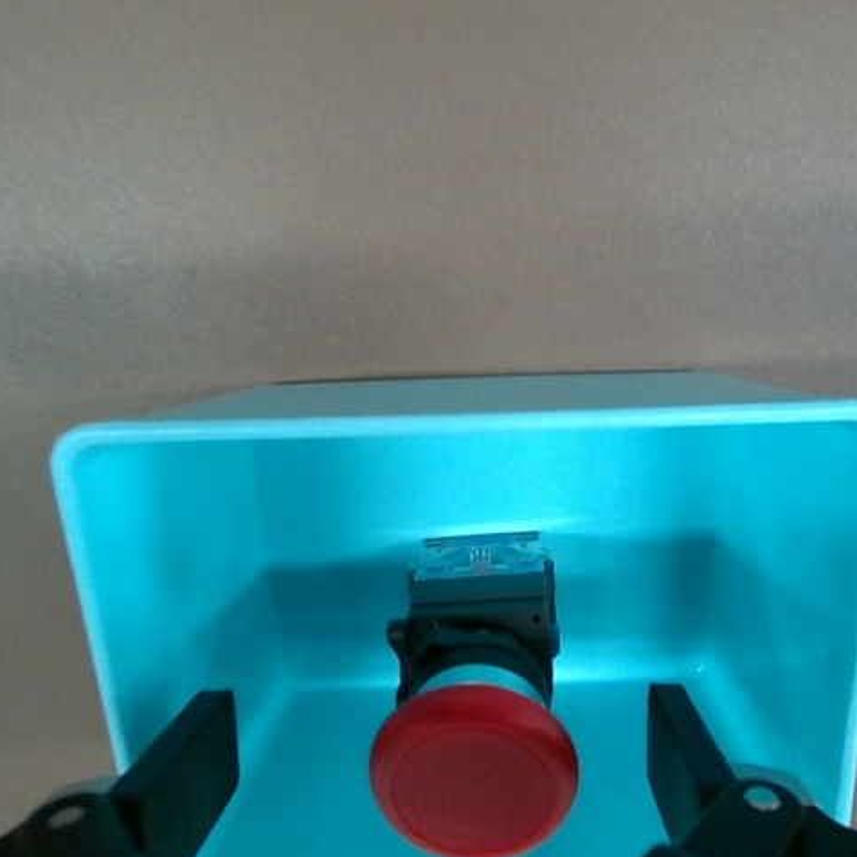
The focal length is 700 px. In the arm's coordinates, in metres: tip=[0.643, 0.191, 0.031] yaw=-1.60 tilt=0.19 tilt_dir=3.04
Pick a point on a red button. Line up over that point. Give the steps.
Red button: at (476, 773)
Going straight down, the gripper lands at: (446, 703)
Gap right in the image ≈ 0.009 m
Gap up in the image ≈ 0.015 m (measured parallel to the ground, though from here the point appears below the landing spot)
Image right, in the arm's axes = (cos(yaw), sin(yaw)) = (cos(-1.60), sin(-1.60)) = (-0.029, -1.000)
Image up, in the arm's axes = (-sin(yaw), cos(yaw)) = (1.000, -0.029)
Move = gap right · image right + gap up · image up = 0.009 · (-0.029, -1.000) + 0.015 · (1.000, -0.029) = (0.015, -0.009) m
Goal = tip + move = (0.643, 0.191) + (0.015, -0.009) = (0.658, 0.182) m
Length of the move = √(0.015² + (-0.009)²) = 0.017 m
Lined up before the move (within 0.02 m)? 0.017 < 0.02, so yes
